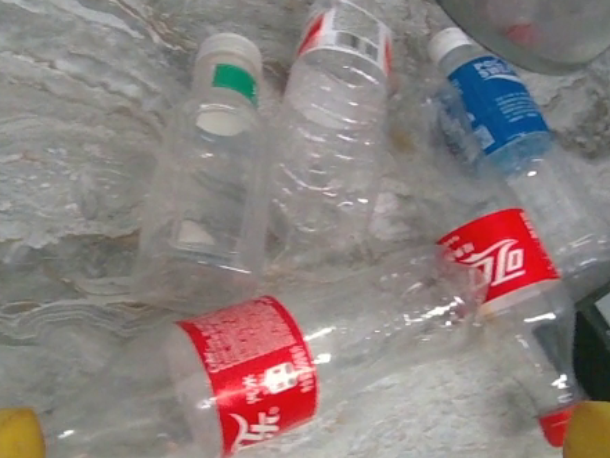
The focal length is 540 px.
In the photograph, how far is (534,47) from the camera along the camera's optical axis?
496 mm

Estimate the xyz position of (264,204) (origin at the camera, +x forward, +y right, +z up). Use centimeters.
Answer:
(26.9, -2.0, 1.2)

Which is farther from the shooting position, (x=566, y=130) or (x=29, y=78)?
(x=566, y=130)

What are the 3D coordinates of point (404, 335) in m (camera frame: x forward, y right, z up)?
(0.264, 0.048, -0.052)

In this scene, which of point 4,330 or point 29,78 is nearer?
point 4,330

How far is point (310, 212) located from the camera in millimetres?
295

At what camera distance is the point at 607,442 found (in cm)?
8.1

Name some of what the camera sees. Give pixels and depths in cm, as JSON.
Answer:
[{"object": "table", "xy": [10, 177], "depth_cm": 28.0}, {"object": "red-labelled bottle", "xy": [252, 377], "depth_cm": 21.5}]

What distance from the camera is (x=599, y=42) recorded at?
1.587 ft

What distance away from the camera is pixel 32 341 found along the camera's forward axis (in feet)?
0.813

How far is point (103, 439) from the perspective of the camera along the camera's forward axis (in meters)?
0.225

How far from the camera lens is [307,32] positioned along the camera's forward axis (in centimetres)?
34.7

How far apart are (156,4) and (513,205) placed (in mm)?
278

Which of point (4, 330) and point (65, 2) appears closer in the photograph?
point (4, 330)

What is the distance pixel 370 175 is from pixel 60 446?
19.6cm

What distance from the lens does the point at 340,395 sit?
0.249 metres

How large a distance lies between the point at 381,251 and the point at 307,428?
122mm

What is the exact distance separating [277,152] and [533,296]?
16.3 cm
